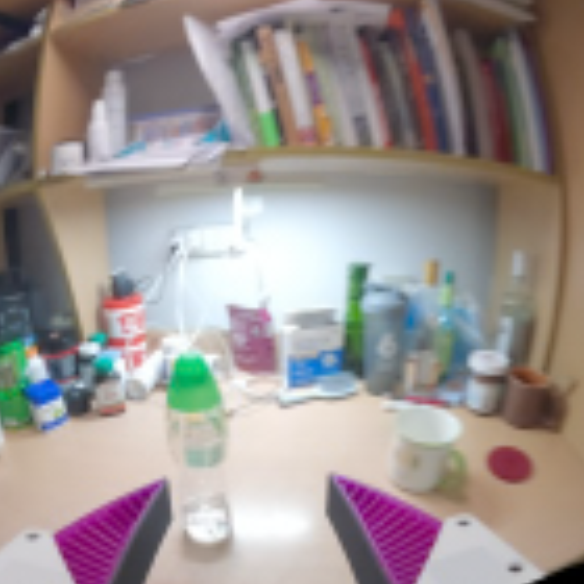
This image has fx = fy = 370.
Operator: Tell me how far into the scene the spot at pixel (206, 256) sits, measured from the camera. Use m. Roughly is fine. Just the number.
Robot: 0.94
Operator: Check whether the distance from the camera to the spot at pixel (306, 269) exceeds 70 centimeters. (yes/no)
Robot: yes
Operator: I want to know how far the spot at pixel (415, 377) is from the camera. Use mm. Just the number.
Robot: 699
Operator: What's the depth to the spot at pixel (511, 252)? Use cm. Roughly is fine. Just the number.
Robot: 75
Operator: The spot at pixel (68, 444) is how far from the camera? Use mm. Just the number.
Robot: 500
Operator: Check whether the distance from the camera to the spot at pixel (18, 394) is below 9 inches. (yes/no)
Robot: no
